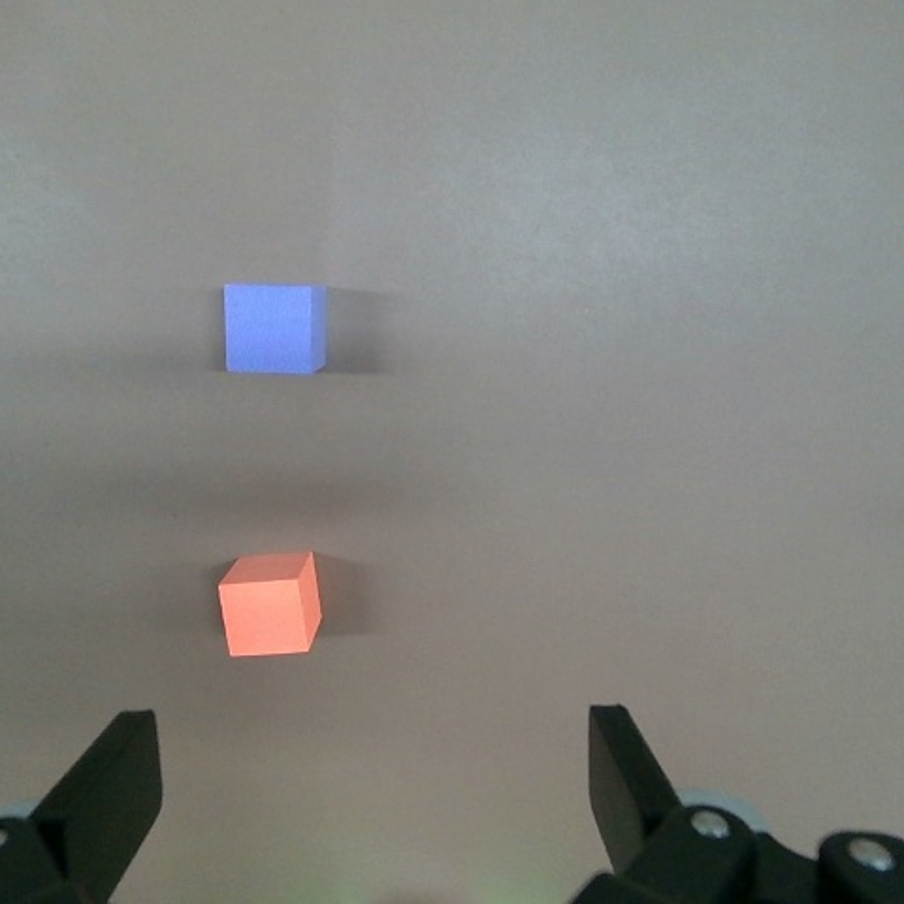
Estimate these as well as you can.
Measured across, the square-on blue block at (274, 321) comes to 6.7cm.
